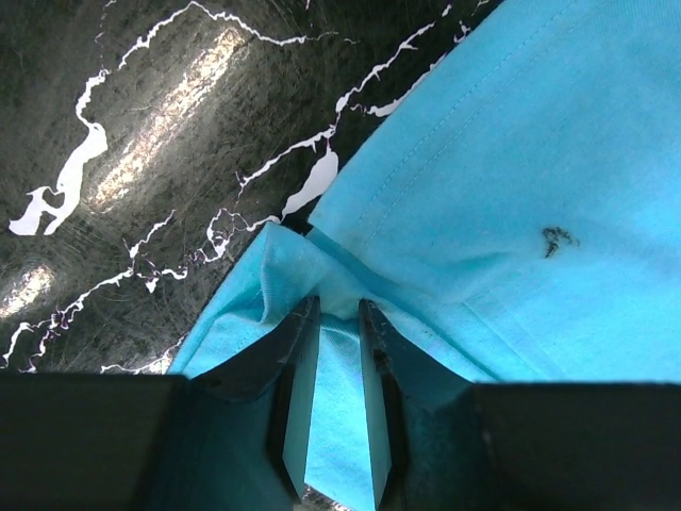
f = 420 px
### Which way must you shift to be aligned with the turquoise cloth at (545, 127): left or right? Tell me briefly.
Should be right.

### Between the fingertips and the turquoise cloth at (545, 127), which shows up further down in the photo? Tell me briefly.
In the photo, the fingertips appear further down.

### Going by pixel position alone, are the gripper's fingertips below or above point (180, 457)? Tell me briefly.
In the image, the gripper's fingertips are above point (180, 457).

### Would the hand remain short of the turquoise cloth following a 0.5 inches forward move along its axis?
Yes

